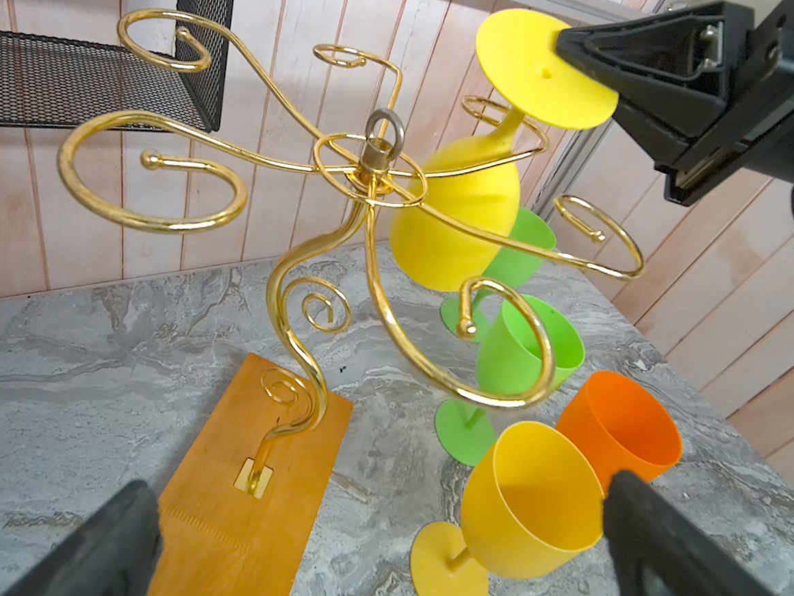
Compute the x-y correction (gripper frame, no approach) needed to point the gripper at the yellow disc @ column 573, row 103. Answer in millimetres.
Right: 88 mm, up: 43 mm

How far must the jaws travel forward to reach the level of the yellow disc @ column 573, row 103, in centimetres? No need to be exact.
15 cm

